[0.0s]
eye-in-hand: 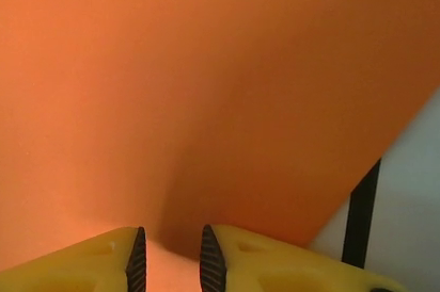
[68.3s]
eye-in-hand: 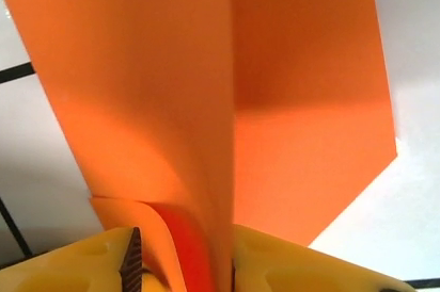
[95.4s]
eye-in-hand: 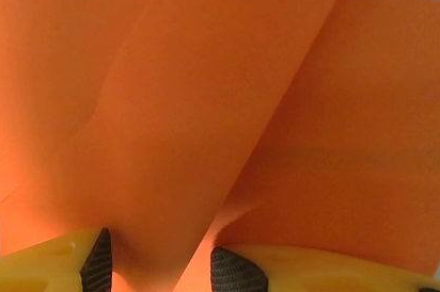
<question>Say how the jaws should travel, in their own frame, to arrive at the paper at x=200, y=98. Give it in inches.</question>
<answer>0.1 inches right, 1.5 inches up and 0.1 inches back to reach the paper at x=200, y=98.</answer>
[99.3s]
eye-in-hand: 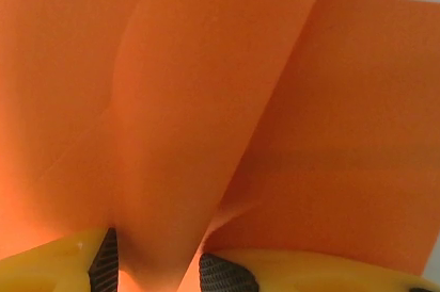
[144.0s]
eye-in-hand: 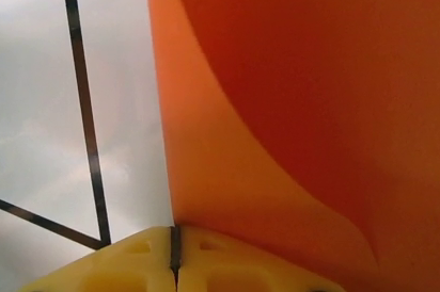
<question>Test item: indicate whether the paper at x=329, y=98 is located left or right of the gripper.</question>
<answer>Pretty sure it's right.</answer>
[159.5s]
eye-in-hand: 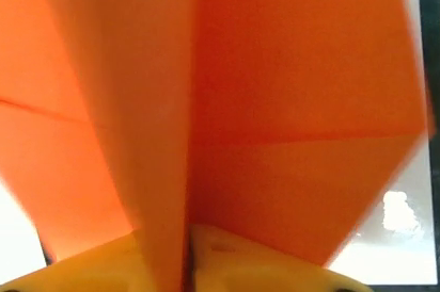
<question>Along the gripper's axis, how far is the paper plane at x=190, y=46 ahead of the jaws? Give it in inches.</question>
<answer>Still 0.7 inches.</answer>
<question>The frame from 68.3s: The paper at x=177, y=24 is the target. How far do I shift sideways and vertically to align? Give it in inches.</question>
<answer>0.0 inches right and 1.6 inches up to line up with the paper at x=177, y=24.</answer>
